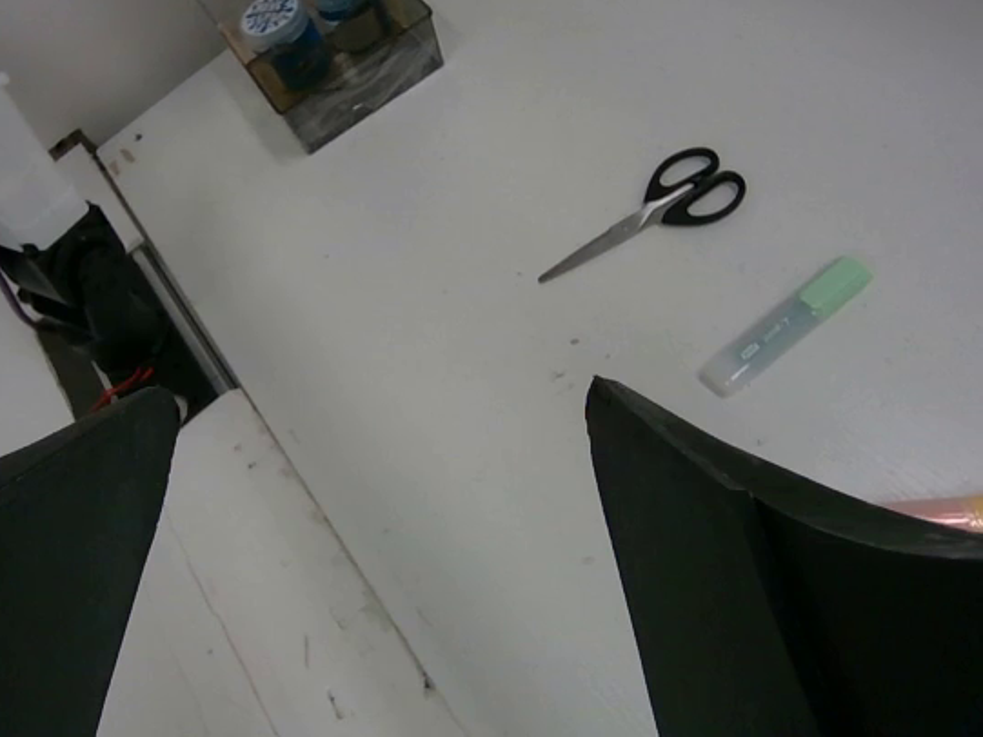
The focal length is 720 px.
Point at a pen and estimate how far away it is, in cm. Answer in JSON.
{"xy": [784, 324], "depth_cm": 43.9}
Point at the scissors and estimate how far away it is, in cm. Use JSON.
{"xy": [656, 211], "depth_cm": 51.3}
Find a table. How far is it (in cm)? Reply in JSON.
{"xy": [380, 396], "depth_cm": 51.7}
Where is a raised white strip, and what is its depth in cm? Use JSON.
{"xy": [275, 594], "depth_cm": 46.8}
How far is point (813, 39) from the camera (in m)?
0.546
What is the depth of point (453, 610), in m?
0.430
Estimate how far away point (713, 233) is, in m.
0.494
